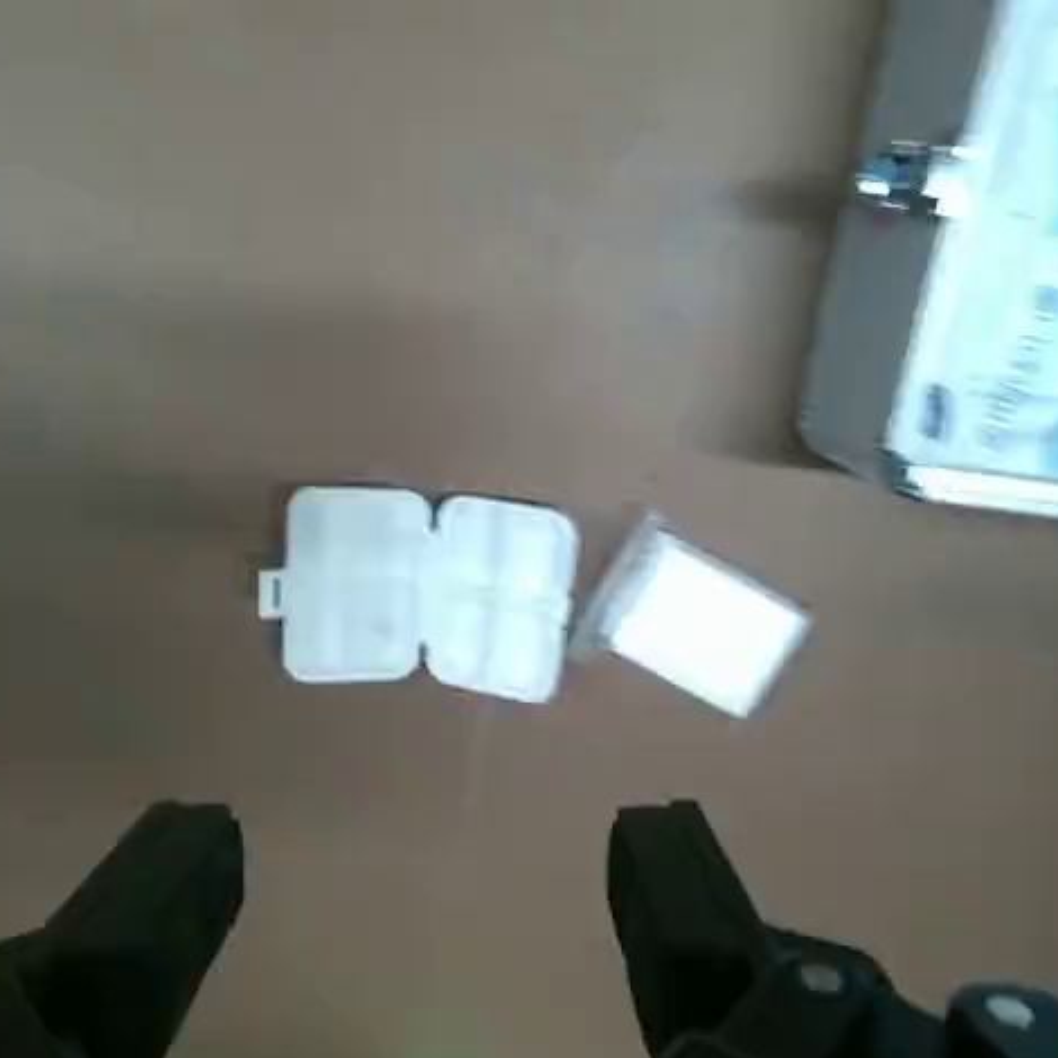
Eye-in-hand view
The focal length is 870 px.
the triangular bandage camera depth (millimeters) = 493
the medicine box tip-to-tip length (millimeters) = 172
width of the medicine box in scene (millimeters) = 104
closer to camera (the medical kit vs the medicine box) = medical kit
